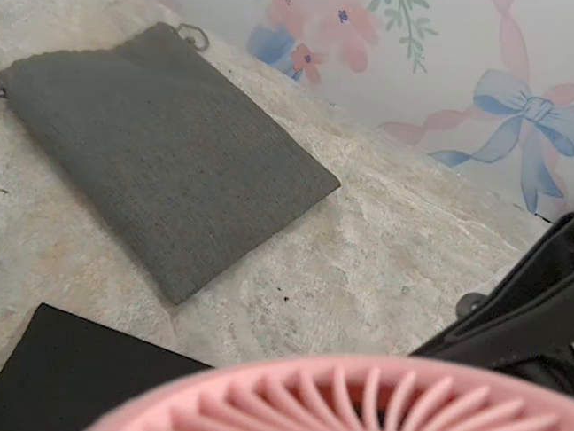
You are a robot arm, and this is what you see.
farther from viewpoint the spot at pixel (x=241, y=110) vs the spot at pixel (x=475, y=406):
the spot at pixel (x=241, y=110)
farther from lens, the grey pouch seen at (x=167, y=162) or the spot at pixel (x=368, y=189):
the spot at pixel (x=368, y=189)
nearer of the spot at pixel (x=20, y=106) and the spot at pixel (x=397, y=216):
the spot at pixel (x=20, y=106)
the spot at pixel (x=151, y=241) camera depth:
46 centimeters
distance from the spot at pixel (x=241, y=110) to the spot at pixel (x=368, y=189):
14 centimeters
lens-to-spot at pixel (x=16, y=293) distance:
42 centimeters
spatial distance the spot at pixel (x=16, y=293) to the grey pouch seen at (x=167, y=162):
16 centimeters
direct distance the spot at pixel (x=151, y=241)–the spot at pixel (x=397, y=216):
25 centimeters
